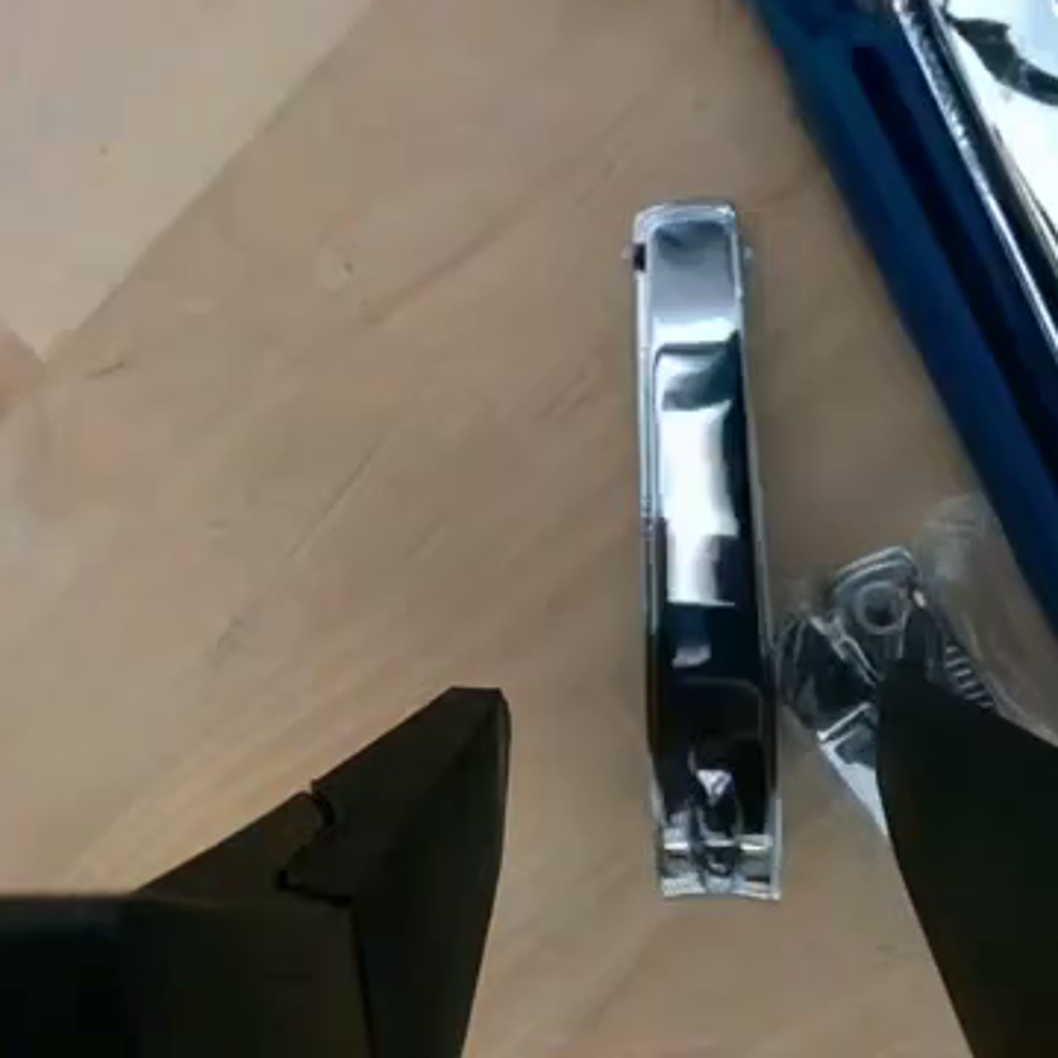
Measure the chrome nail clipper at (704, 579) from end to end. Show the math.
True span ≈ 8.0 cm
Edge pixels: (685, 203), (720, 896)
Span in the image = √((720 - 685)² + (896 - 203)²) = 694 px
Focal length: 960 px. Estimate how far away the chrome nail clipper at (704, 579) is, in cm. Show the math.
Distance from the camera = focal length · true span / span in the image = 960 · 8.0 / 694 = 11.1 cm
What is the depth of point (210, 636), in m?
0.123
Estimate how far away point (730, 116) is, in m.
0.100
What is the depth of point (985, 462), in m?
0.102
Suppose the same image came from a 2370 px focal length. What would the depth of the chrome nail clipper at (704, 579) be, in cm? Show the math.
Distance from the camera = focal length · true span / span in the image = 2370 · 8.0 / 694 = 27.3 cm
